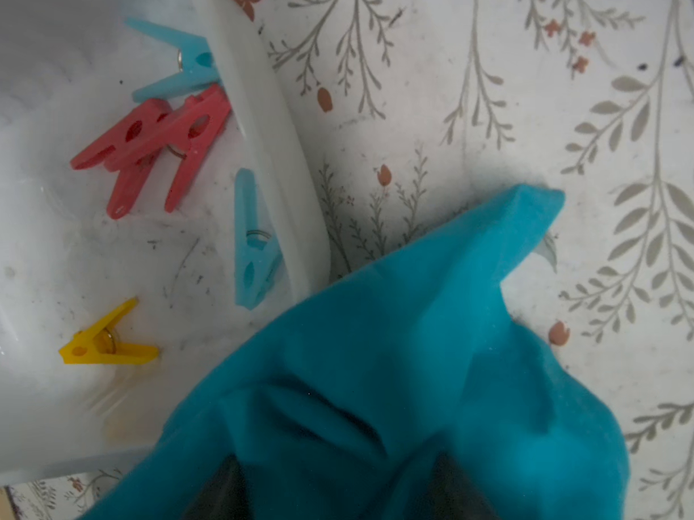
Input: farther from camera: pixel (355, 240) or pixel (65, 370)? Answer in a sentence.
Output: For pixel (355, 240) versus pixel (65, 370), the deeper object is pixel (65, 370).
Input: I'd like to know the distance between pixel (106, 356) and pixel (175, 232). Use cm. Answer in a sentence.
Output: As the crow flies, pixel (106, 356) to pixel (175, 232) is 7.4 centimetres.
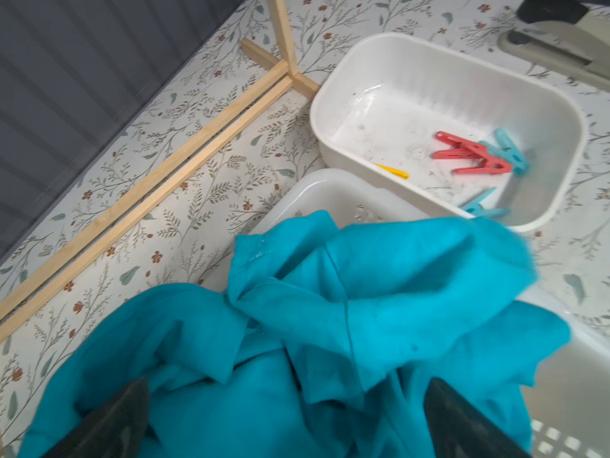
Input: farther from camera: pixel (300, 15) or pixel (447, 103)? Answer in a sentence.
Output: For pixel (300, 15) versus pixel (447, 103), the deeper object is pixel (300, 15).
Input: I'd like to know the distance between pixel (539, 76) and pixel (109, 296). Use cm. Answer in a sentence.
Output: As the crow flies, pixel (539, 76) to pixel (109, 296) is 62.4 centimetres.
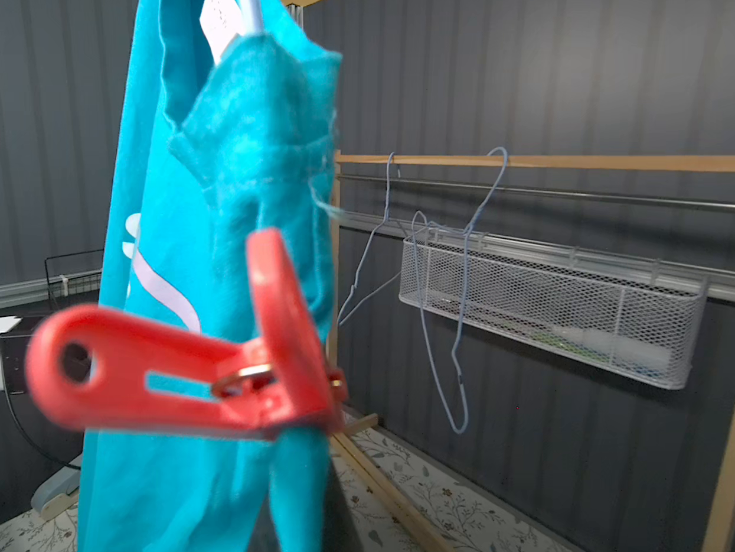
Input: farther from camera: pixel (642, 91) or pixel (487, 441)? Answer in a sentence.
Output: For pixel (642, 91) versus pixel (487, 441), the deeper object is pixel (487, 441).
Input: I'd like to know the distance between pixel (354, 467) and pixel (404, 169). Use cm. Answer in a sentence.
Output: As the crow flies, pixel (354, 467) to pixel (404, 169) is 58.0 centimetres.
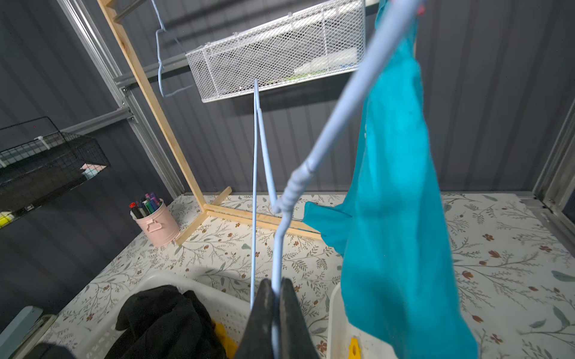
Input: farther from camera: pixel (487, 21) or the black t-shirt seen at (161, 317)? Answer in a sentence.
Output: For pixel (487, 21) versus the black t-shirt seen at (161, 317), the deeper object is pixel (487, 21).
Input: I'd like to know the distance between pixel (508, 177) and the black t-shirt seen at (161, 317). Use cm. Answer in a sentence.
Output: As the crow flies, pixel (508, 177) to the black t-shirt seen at (161, 317) is 79.6 centimetres.
